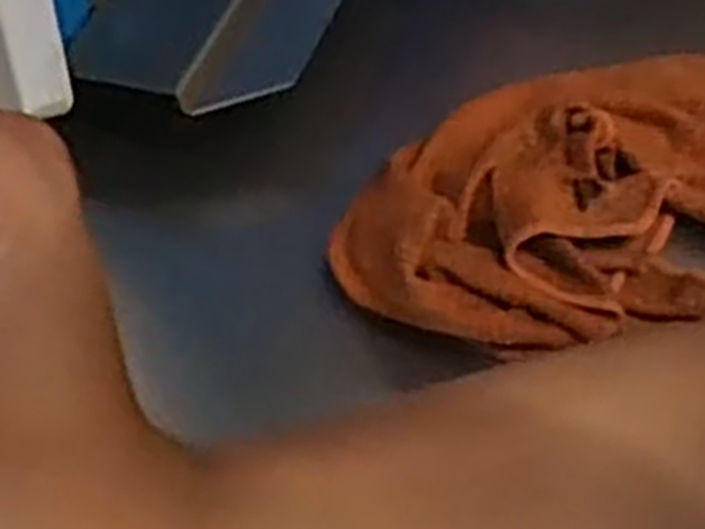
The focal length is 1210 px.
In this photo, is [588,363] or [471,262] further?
[471,262]

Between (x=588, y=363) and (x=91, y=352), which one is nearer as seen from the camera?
(x=91, y=352)

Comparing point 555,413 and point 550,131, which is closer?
point 555,413

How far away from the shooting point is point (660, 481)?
1.005 ft

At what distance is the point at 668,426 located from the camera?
308 millimetres

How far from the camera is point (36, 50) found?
1.447 ft

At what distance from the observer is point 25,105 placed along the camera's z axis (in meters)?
0.457

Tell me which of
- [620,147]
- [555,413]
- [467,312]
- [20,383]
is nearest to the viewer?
[20,383]

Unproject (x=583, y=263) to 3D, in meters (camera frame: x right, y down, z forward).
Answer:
(0.088, 0.000, 0.457)

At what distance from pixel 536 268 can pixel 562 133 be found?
7.2cm

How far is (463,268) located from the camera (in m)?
0.447

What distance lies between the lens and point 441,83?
78.8cm

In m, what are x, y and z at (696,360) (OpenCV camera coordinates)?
(0.096, 0.027, 0.331)

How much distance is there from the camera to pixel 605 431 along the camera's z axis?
30.0cm

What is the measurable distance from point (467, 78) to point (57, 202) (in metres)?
0.641

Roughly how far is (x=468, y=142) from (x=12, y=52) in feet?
0.586

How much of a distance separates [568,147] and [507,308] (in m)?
0.080

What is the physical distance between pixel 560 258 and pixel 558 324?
1.11 inches

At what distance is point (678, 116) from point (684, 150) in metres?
0.022

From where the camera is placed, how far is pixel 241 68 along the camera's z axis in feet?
2.134

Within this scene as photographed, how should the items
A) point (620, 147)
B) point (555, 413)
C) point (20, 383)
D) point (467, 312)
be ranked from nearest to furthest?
point (20, 383) → point (555, 413) → point (467, 312) → point (620, 147)

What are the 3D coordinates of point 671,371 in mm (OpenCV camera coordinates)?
(87, 29, 323)

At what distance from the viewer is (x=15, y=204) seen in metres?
0.179
